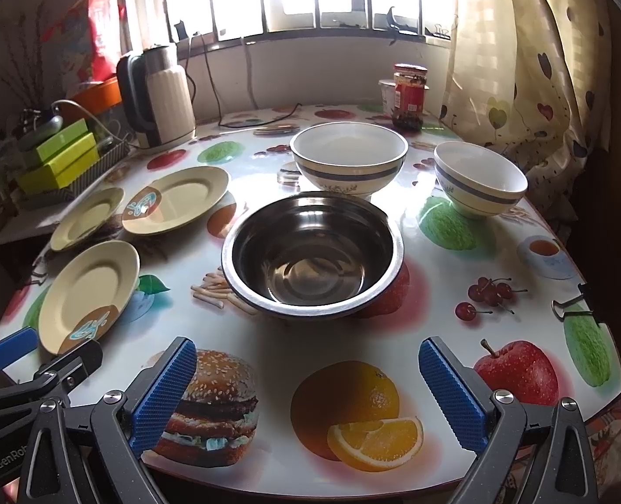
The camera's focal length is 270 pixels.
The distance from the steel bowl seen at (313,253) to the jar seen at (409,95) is 41cm.
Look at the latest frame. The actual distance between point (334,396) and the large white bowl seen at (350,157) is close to 24cm.
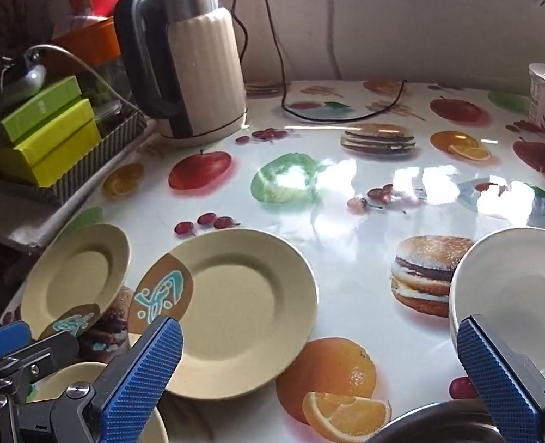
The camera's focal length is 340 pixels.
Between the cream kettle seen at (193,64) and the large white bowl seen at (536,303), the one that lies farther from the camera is the cream kettle.
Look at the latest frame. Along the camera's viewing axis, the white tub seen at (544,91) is 32cm out.
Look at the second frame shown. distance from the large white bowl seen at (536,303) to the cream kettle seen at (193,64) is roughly 44cm
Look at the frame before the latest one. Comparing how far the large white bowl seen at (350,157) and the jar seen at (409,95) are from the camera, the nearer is the large white bowl.
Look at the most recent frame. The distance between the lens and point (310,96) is 54cm.
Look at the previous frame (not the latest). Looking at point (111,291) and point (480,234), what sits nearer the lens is point (111,291).
